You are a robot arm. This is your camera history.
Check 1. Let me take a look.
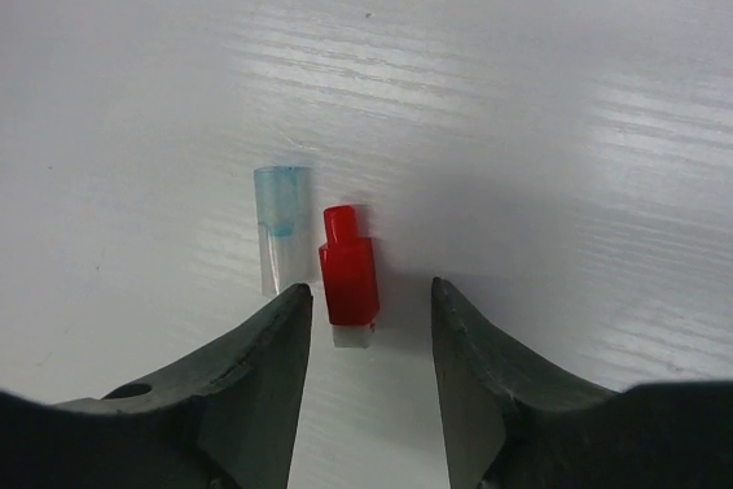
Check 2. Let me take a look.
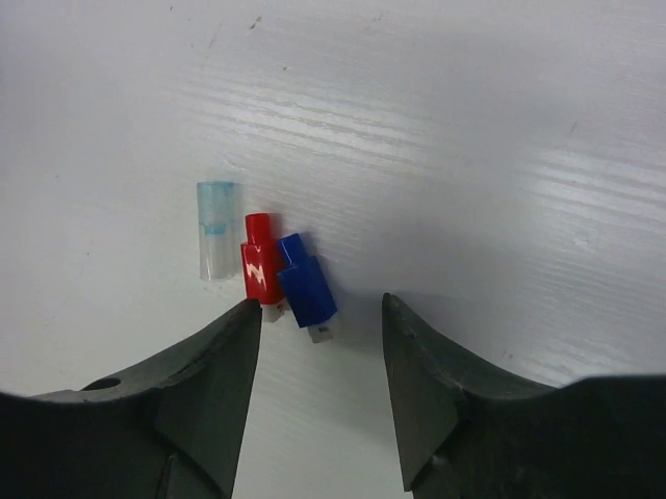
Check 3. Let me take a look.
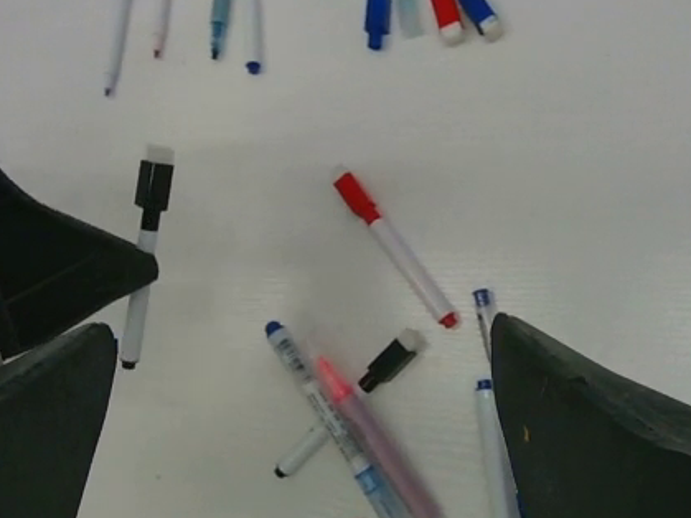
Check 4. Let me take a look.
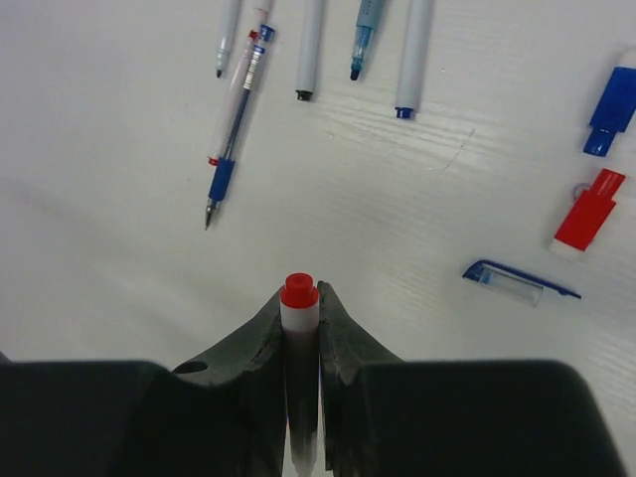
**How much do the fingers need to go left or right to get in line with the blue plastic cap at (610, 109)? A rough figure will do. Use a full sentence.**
The TCP must translate sideways to align with the blue plastic cap at (610, 109), by 5 in right.

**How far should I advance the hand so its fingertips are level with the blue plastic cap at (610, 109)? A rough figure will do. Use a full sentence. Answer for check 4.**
The axial distance from the jaws to the blue plastic cap at (610, 109) is 2 in.

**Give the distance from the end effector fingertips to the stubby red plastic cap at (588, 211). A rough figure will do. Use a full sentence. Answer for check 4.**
The separation between the fingertips and the stubby red plastic cap at (588, 211) measures 5 in.

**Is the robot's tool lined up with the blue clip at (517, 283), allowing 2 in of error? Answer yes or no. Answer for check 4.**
No.

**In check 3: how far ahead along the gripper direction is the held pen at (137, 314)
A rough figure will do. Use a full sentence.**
The along-axis distance from the fingertips to the held pen at (137, 314) works out to 4 in.

